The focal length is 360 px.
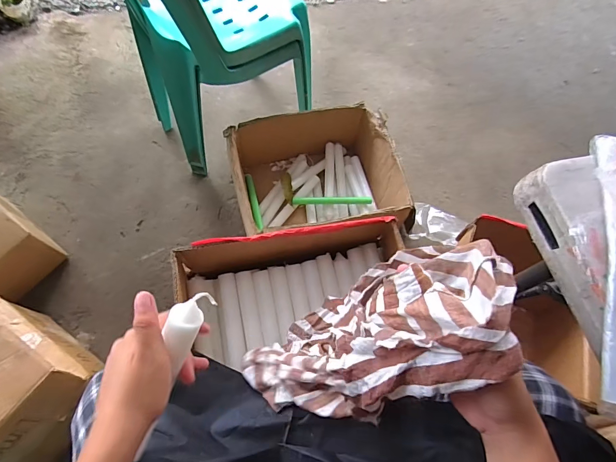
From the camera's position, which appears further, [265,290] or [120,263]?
[120,263]

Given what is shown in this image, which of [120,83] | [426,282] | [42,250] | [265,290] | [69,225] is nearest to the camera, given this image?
[426,282]

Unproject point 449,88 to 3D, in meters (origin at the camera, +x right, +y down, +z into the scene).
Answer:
(0.562, -0.563, 1.437)

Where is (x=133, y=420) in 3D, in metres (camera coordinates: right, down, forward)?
(-0.140, 0.152, 0.288)

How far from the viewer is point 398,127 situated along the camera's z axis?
4.581ft

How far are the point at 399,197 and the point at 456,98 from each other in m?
0.653

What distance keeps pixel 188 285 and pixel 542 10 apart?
2043 millimetres

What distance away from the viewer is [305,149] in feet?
3.982

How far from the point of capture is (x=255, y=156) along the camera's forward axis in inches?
46.29

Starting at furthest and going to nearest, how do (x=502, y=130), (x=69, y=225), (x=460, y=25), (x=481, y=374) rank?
(x=460, y=25) → (x=502, y=130) → (x=69, y=225) → (x=481, y=374)

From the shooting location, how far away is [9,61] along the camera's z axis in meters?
1.354

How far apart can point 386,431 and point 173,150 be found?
43.71 inches

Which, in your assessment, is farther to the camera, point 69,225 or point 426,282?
point 69,225

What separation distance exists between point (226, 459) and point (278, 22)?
89.6cm

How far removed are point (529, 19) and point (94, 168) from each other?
1951 millimetres

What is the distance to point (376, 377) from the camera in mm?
340

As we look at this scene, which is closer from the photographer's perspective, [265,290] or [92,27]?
[265,290]

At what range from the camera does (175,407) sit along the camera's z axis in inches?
18.01

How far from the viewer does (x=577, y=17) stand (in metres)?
1.669

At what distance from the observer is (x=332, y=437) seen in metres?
0.464

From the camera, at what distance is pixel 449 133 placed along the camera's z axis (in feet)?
4.427

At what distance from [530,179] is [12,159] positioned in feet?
4.754

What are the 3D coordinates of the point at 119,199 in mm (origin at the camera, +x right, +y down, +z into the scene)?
(-600, -101, 1145)
